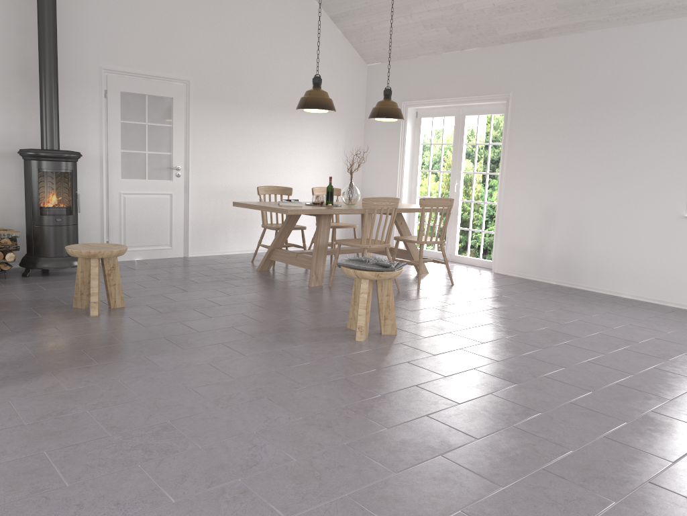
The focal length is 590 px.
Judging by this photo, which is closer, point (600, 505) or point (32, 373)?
point (600, 505)

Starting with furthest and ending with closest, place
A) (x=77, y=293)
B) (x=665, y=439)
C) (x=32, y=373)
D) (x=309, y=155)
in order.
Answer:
(x=309, y=155) > (x=77, y=293) > (x=32, y=373) > (x=665, y=439)

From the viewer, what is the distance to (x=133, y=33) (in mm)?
6418

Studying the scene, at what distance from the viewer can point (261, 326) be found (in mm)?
4230

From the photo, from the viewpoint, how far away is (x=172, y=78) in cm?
675

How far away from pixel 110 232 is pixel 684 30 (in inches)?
238

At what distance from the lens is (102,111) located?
6311 millimetres

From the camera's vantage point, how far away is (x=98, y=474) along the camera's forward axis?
2152 mm

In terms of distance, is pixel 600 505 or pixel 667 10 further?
pixel 667 10

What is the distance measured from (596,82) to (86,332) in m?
5.27

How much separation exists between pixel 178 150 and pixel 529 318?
173 inches

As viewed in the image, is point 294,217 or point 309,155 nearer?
point 294,217

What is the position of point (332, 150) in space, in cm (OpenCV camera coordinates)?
(-16, -152, 839)

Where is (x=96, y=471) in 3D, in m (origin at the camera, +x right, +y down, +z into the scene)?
(-0.90, 0.78, 2.17)

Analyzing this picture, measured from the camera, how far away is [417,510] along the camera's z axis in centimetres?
202

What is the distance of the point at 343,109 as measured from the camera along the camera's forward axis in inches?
331

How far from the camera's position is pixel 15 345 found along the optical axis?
3.57 m

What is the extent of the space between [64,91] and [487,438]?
5491 millimetres

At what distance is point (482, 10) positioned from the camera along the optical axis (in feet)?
21.5

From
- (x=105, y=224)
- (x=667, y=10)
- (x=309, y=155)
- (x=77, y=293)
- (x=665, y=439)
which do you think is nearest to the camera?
(x=665, y=439)

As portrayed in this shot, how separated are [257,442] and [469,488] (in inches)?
34.2

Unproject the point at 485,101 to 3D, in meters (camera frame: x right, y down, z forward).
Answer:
(1.70, -1.87, 7.11)

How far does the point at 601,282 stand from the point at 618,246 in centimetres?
41
